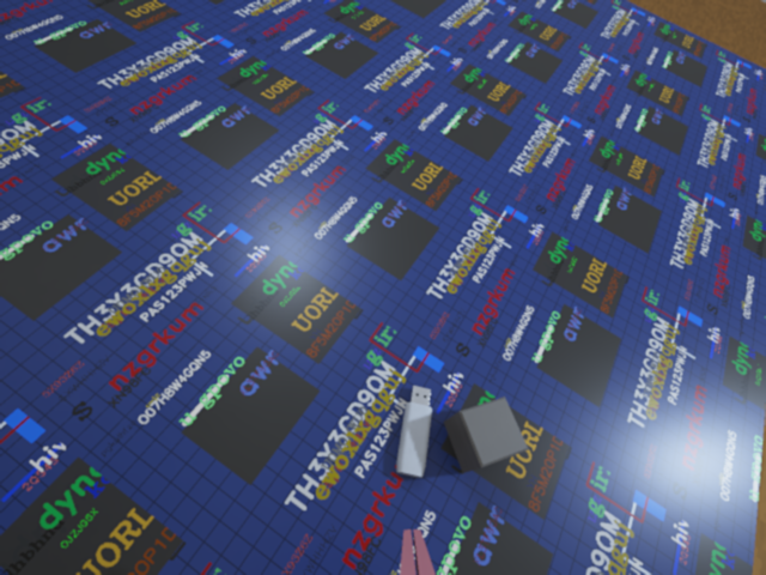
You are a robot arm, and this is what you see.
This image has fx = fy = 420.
1. Which of the plug at pixel (414, 434) or the spot at pixel (255, 110) is nearest the gripper's fingertips?
The plug at pixel (414, 434).
2. From the wrist camera, does the block at pixel (485, 435) show up left or right of the gripper?
Right.
3. How much should the end effector move right or left, up or down, and forward or back to get to the spot at pixel (352, 268)?
Left: 3.4 cm, then up: 10.2 cm, then forward: 16.7 cm.
